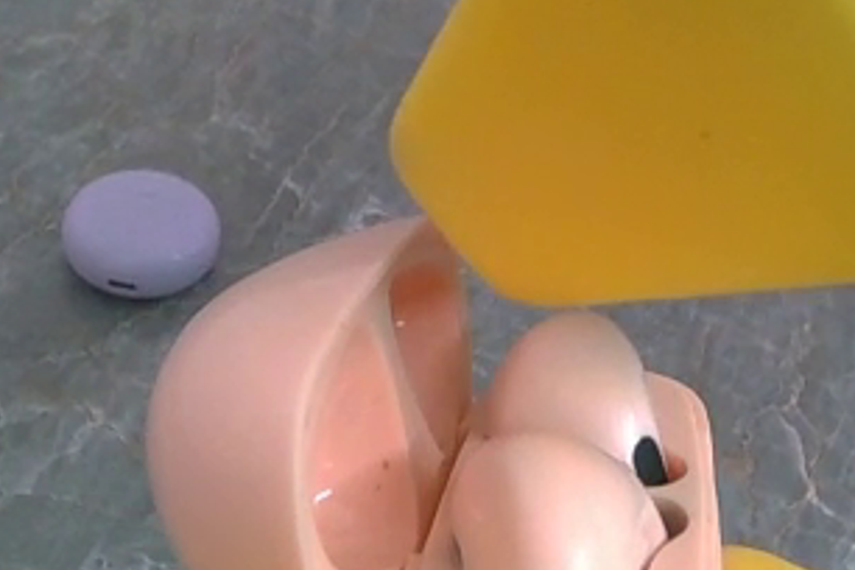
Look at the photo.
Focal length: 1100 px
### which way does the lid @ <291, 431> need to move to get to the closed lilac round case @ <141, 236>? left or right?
left

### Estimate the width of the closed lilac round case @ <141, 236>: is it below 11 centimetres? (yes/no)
yes

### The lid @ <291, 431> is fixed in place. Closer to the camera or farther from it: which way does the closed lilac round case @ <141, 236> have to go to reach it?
closer

